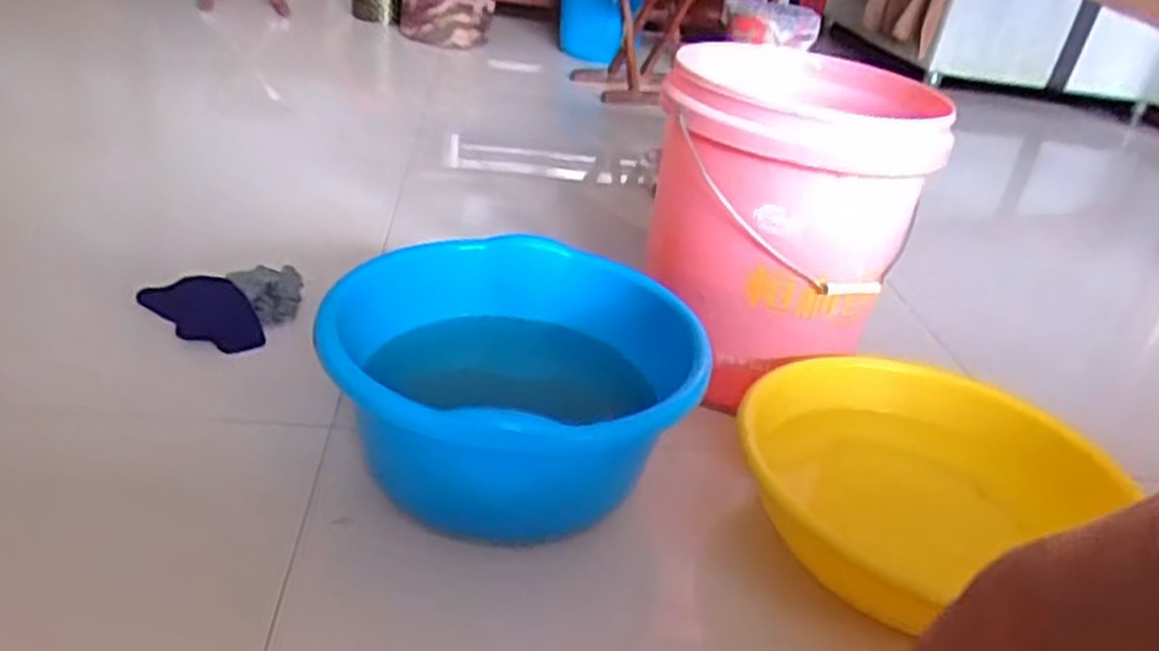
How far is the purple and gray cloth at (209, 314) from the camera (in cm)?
101.1
